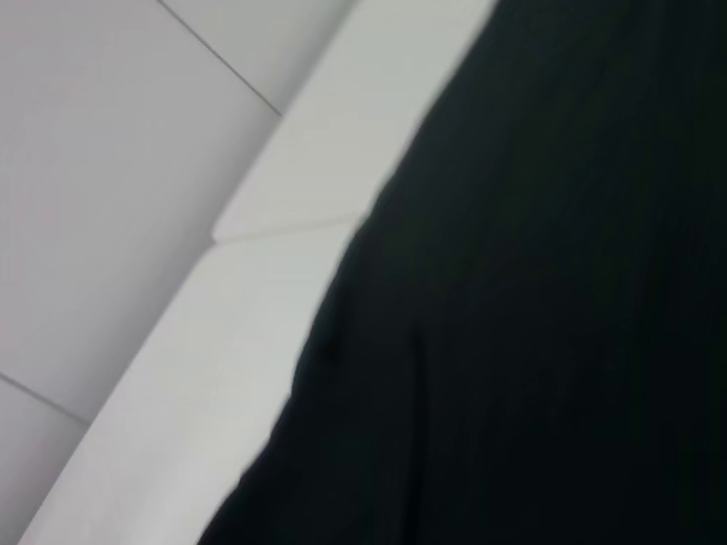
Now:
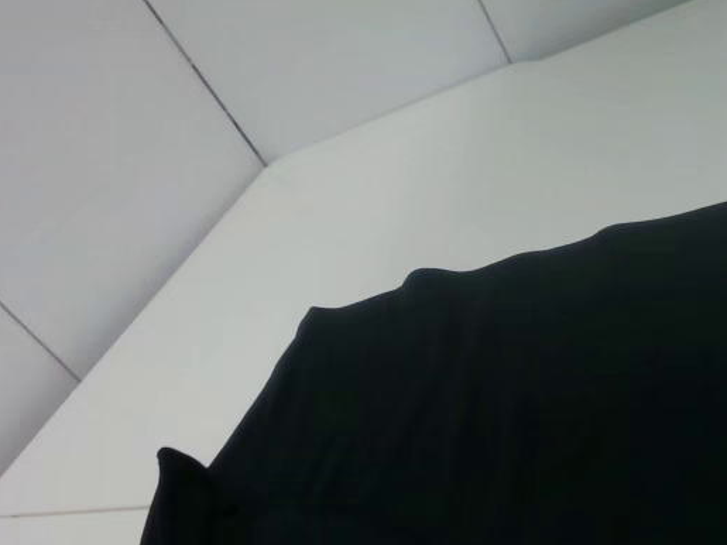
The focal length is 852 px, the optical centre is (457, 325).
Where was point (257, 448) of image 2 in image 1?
[459, 148]
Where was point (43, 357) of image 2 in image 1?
[243, 93]
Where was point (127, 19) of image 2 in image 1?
out of view
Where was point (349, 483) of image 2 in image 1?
[555, 167]
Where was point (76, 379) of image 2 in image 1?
[276, 113]
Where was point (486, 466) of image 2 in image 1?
[701, 131]
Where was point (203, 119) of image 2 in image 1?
out of view
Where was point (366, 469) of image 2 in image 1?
[572, 152]
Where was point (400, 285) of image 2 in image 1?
out of view
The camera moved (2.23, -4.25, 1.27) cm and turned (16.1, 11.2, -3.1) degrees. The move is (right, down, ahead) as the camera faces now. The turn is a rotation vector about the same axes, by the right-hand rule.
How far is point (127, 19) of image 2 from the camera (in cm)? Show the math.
Same point in image 1: out of view, so can't triangulate
Depth by eye ≈ 100.7 cm
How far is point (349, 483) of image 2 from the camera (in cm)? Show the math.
Same point in image 1: (555, 167)
Lens distortion: small
Corrected for the turn = (555, 167) rotated by (-16.1, -11.2, 3.1) degrees = (388, 410)
Disparity in y = 410 − 483 = -73 px
Pixels from centre = 410 − 325 = 85 px
Depth = (focal length × move down − pixels from centre × move ahead) ÷ disparity = (852 × (-4.25) − 85 × 1.27) ÷ (-73) = (-3621 − 107.95) ÷ (-73) = -3728.95 ÷ (-73) = 51.1 cm
